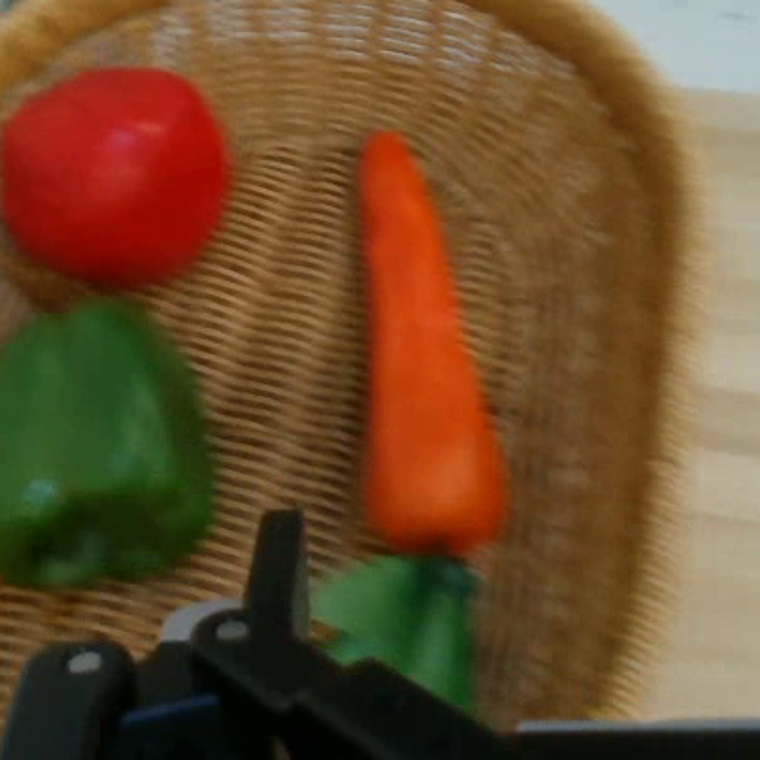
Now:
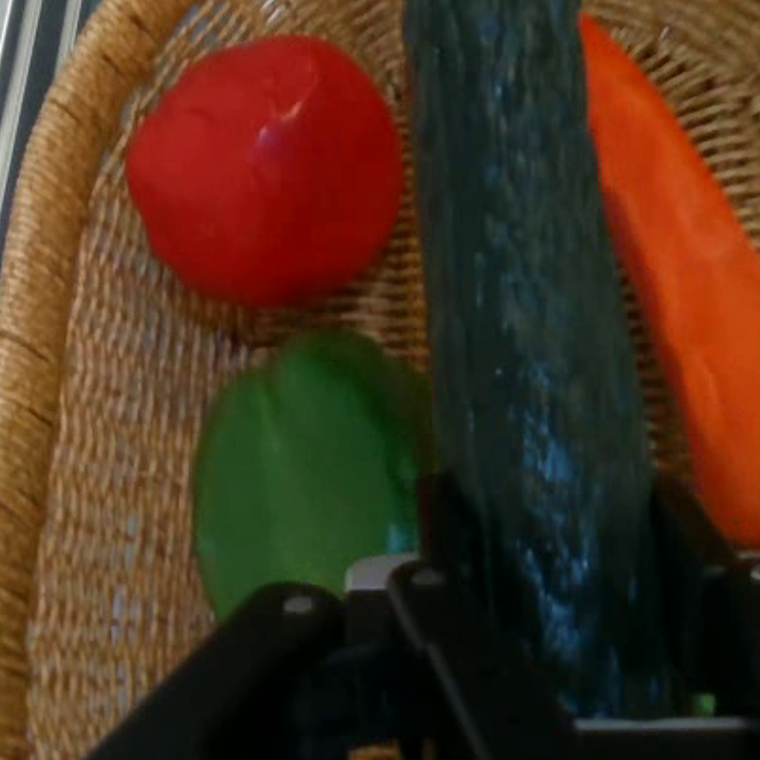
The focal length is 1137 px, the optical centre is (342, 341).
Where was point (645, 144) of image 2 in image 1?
[410, 240]
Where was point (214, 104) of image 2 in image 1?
[87, 102]
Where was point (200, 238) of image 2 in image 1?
[42, 202]
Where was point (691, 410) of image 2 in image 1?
[380, 435]
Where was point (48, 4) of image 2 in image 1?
out of view
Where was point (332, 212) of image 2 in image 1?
[156, 215]
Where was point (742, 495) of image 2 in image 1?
[396, 502]
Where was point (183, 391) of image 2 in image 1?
out of view
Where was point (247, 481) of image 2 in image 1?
[17, 390]
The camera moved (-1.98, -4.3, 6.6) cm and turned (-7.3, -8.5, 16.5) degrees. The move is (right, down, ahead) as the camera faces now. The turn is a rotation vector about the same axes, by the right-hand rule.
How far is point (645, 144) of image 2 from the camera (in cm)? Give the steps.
Match in image 1: (410, 240)
Lens distortion: small
With the camera's turn undone = (410, 240) rotated by (7.3, 8.5, -16.5) degrees = (529, 49)
Disparity in x = 529 - 645 = -116 px
Pixels from centre = 529 - 342 = 187 px
Depth = (focal length * move right - pixels from centre * move ahead) / disparity = (1137 * (-1.98) - 187 * 6.6) / (-116) = (-2251.26 - 1234.2) / (-116) = -3485.46 / (-116) = 30.0 cm
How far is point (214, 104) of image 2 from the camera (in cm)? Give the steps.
Match in image 1: (87, 102)
Lens distortion: small
With the camera's turn undone = (87, 102) rotated by (7.3, 8.5, -16.5) degrees = (175, 16)
Disparity in y = 16 - 104 = -88 px
Pixels from centre = 16 - 341 = -325 px
Depth = (focal length * move down - pixels from centre * move ahead) / disparity = (1137 * (-4.3) - (-325) * 6.6) / (-88) = (-4889.1 - (-2145)) / (-88) = -2744.1 / (-88) = 31.2 cm
